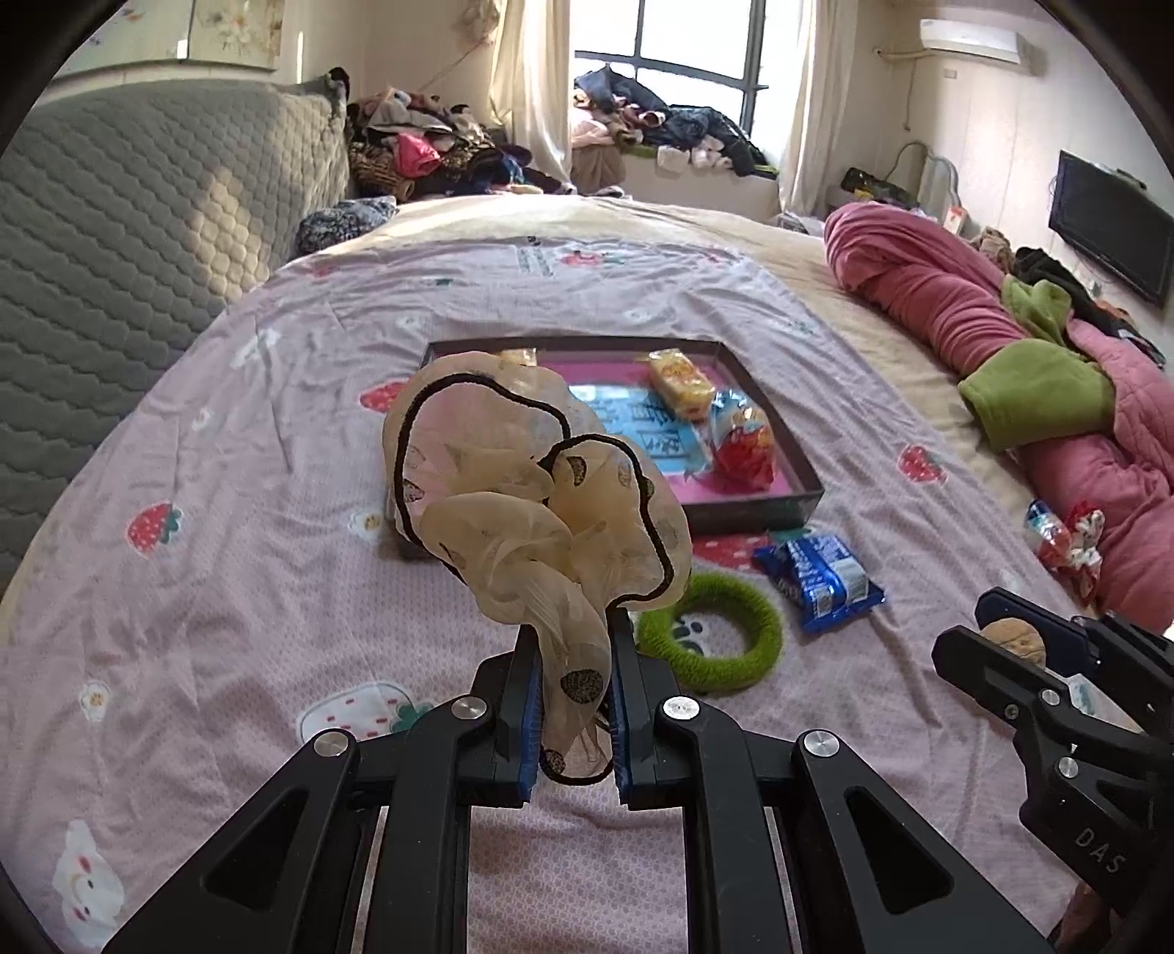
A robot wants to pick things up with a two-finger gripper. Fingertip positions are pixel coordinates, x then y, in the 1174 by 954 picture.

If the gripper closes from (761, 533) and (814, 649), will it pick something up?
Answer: No

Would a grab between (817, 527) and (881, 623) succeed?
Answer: Yes

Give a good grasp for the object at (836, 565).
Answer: [[797, 528], [853, 636]]

